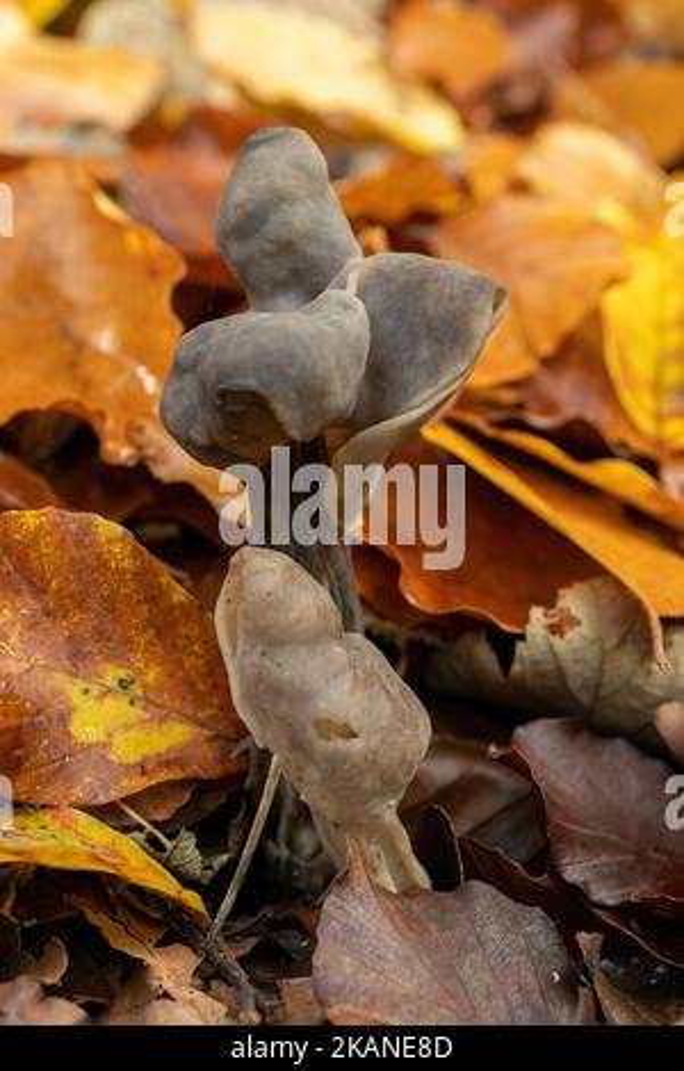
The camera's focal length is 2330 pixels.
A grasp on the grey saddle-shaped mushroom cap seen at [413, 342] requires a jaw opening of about 2.1 cm.
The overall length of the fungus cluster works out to 6.9 cm.
